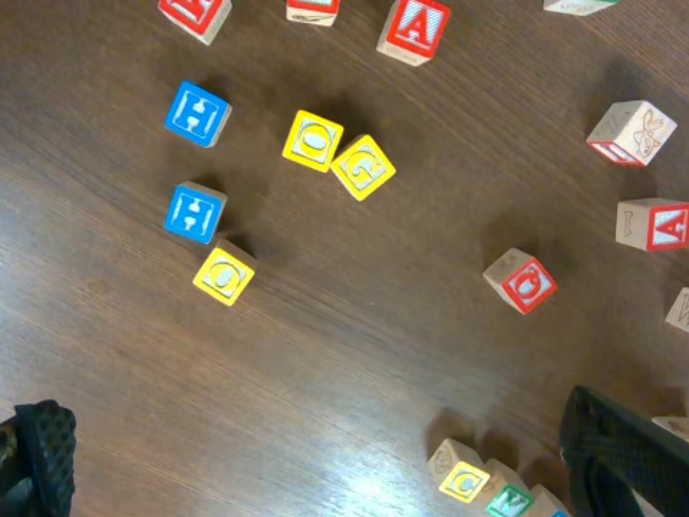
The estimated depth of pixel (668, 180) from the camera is 356 mm.
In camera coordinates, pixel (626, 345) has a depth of 386 mm.
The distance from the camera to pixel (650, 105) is 309 mm.
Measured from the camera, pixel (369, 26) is 304 mm away.
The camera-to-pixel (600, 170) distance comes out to 348 mm.
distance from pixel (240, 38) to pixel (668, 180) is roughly 318 mm
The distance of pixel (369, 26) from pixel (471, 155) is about 111 mm.
